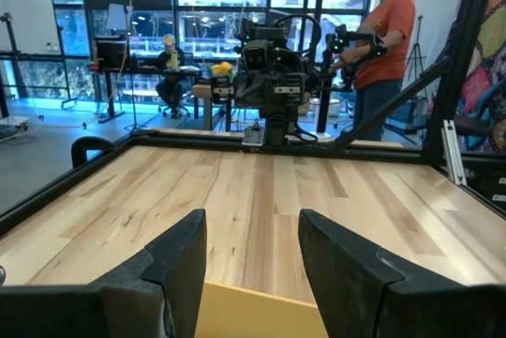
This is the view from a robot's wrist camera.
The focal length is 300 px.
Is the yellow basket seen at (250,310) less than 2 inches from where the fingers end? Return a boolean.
false
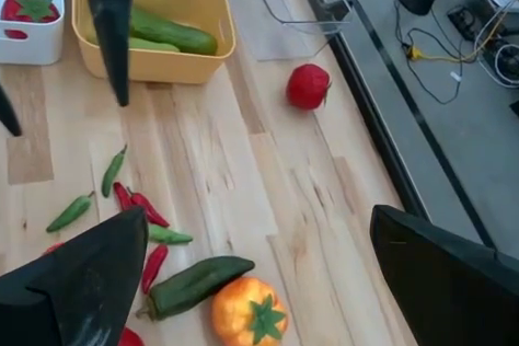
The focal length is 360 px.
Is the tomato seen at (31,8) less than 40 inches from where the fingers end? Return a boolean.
true
